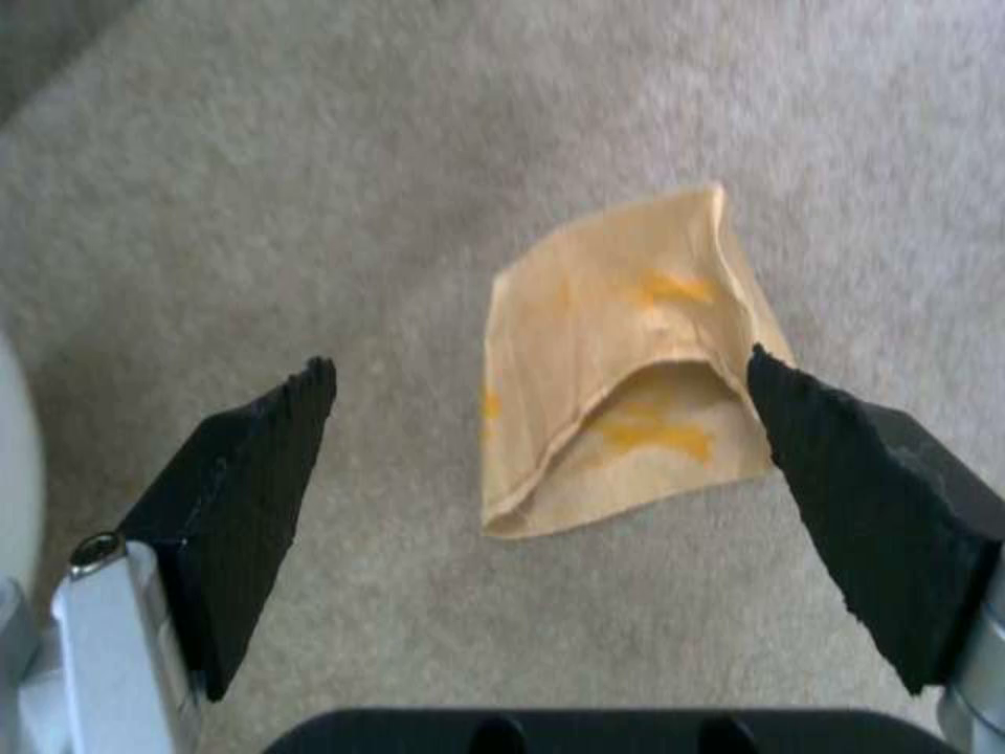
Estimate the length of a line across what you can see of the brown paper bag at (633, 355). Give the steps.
True span ≈ 13.2 cm
Opposite edges: (482, 399), (773, 316)
Span in the image = √((773 - 482)² + (399 - 316)²) = 303 px
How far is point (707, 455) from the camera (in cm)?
28.2
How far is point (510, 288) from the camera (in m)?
0.227
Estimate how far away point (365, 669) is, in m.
0.290
